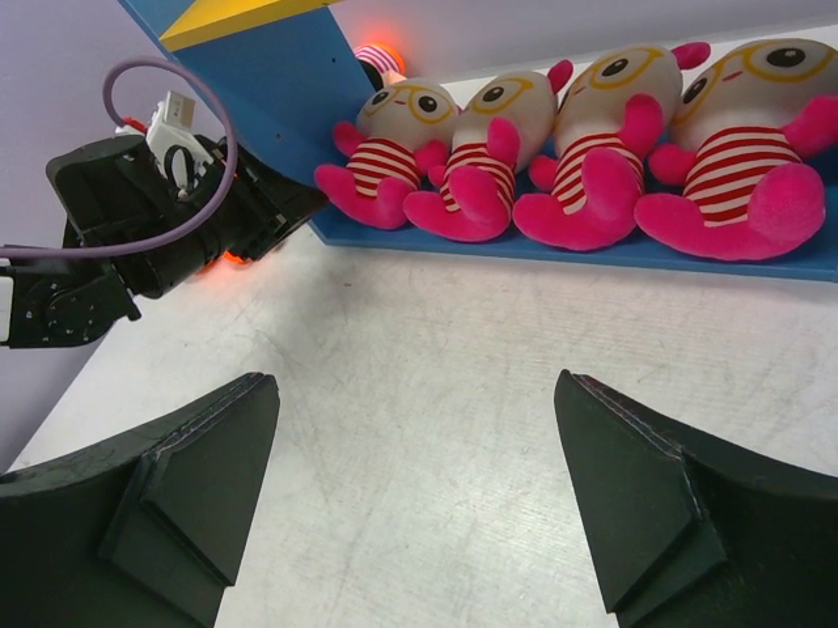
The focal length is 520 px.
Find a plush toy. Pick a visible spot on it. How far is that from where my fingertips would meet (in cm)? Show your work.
Where the fingertips would meet: at (406, 377), depth ≈ 14.9 cm
Plush toy: at (757, 114), depth ≈ 35.8 cm
Ahead = object depth − fingertip depth = 35.8 − 14.9 = 20.9 cm
Right of the fingertips ≈ 24.2 cm
Down from the fingertips ≈ -15.8 cm
Straight-line distance = √(ahead² + right² + down²) = √(20.9² + 24.2² + (-15.8)²) = 35.7 cm
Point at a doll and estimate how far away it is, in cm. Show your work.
Pixel: (504, 124)
Edges: (443, 236), (543, 75)
Size in the image = √((543 − 443)² + (236 − 75)²) = 190 px
Real size ≈ 17.4 cm
Depth = focal length × real size / size in the image = 520 × 17.4 / 190 = 47.6 cm
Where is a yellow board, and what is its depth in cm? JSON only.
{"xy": [207, 20], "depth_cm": 39.8}
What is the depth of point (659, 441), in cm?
9.0
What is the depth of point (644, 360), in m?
0.39
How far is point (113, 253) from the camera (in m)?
0.37
